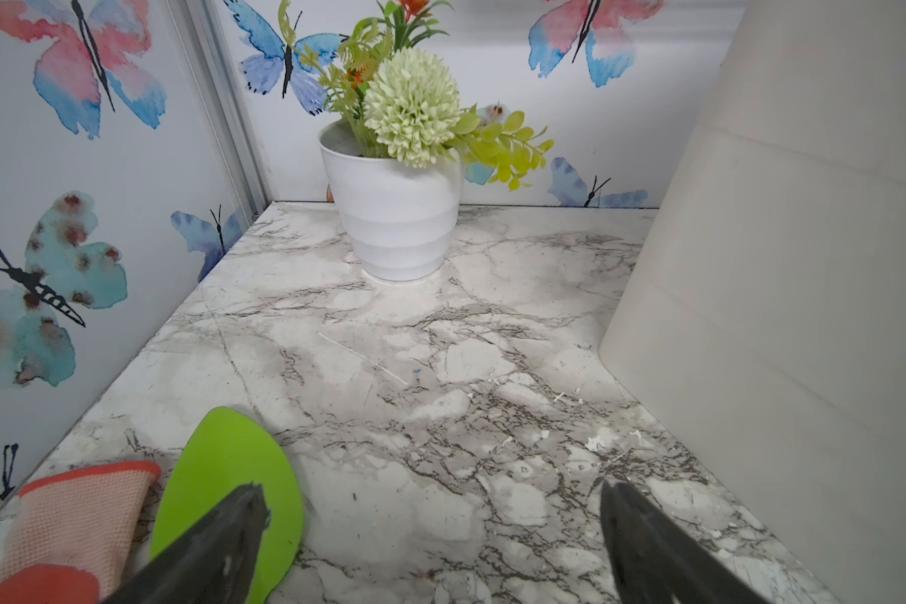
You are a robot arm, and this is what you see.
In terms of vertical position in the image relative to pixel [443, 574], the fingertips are further up.
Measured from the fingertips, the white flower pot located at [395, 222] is 0.216 m away.
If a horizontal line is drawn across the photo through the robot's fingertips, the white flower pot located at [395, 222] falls above it.
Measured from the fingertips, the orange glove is 0.201 m away.
